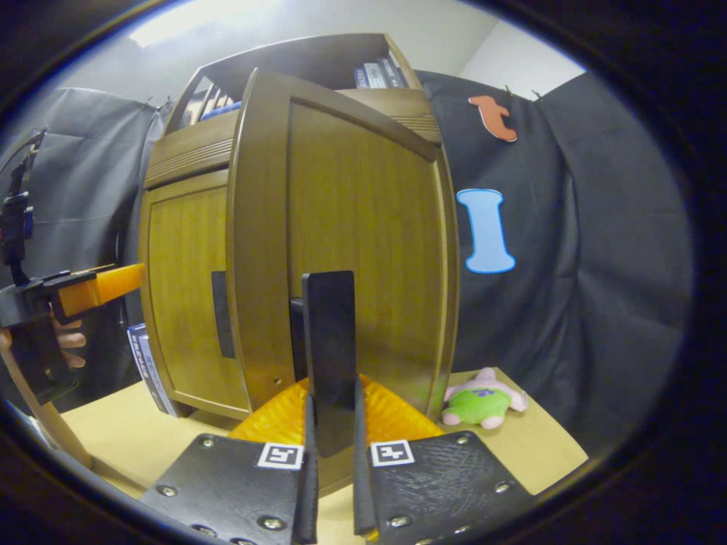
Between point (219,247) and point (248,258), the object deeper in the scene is point (219,247).
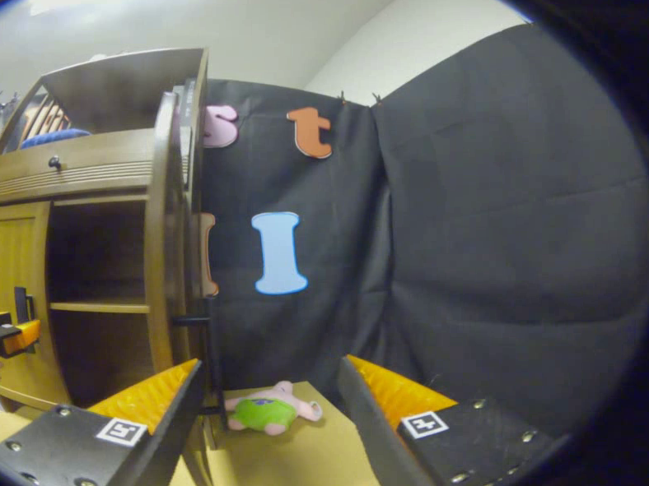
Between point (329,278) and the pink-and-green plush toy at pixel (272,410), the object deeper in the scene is point (329,278).
